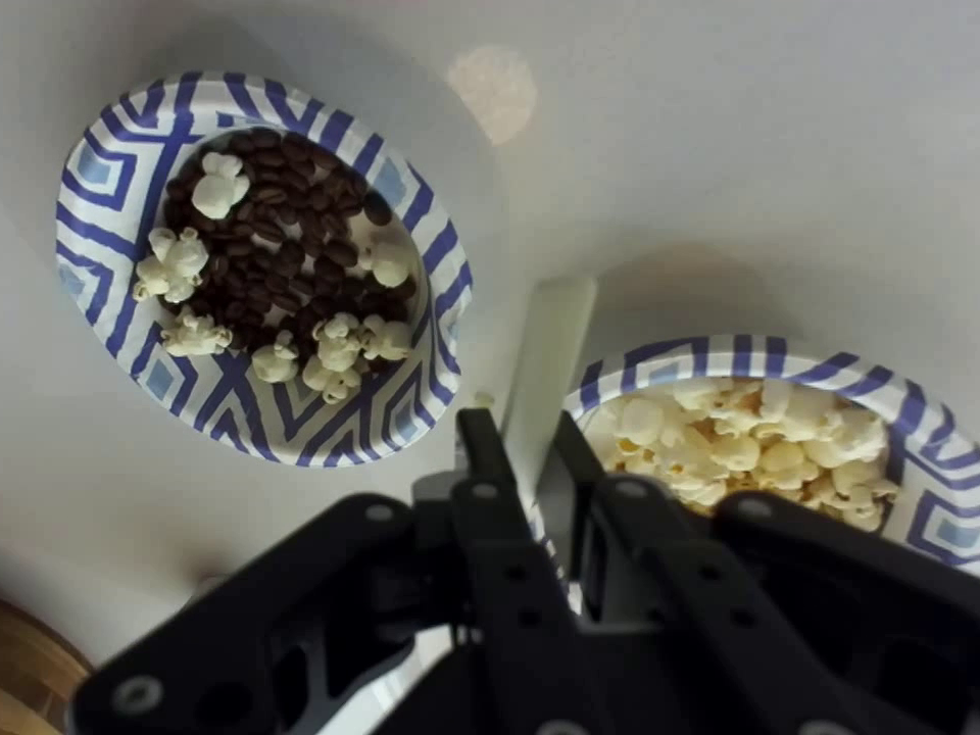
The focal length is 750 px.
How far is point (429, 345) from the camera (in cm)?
26.6
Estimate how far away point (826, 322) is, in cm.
24.3
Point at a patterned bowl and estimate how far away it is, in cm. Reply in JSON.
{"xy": [272, 420], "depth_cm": 30.6}
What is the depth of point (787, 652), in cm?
8.2
